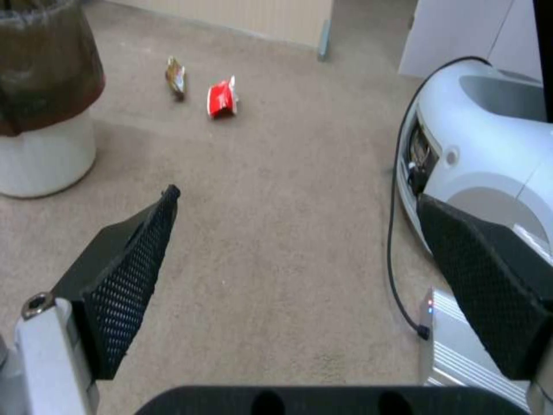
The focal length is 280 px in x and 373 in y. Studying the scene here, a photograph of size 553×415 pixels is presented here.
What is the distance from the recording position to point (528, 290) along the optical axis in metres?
0.071

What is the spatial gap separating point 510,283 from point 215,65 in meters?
1.185

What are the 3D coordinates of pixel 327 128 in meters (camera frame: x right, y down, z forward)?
(0.161, -0.195, 0.921)

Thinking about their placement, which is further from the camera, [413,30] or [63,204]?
[413,30]

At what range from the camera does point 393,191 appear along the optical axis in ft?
2.361

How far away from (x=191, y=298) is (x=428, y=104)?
57.4 centimetres

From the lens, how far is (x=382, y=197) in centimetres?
72.1

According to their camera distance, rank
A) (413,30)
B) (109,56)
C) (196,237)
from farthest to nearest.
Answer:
(413,30), (109,56), (196,237)

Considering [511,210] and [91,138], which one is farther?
[91,138]

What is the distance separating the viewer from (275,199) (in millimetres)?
664

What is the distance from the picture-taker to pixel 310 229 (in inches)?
24.16

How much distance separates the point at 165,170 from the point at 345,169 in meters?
0.472

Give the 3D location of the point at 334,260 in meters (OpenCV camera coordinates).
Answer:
(0.115, 0.079, 0.570)

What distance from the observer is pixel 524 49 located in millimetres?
1270

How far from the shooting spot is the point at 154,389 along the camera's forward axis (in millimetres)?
384

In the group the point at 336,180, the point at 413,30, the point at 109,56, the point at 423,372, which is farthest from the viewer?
the point at 413,30

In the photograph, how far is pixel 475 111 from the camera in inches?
19.83

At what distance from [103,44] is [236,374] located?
116.6 centimetres

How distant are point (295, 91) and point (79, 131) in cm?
71.5

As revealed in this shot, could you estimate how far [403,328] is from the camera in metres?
0.490

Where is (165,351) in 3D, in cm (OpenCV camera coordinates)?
(-16.8, 16.0, 41.6)

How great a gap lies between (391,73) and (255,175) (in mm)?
990

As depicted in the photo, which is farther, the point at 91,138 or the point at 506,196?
the point at 91,138
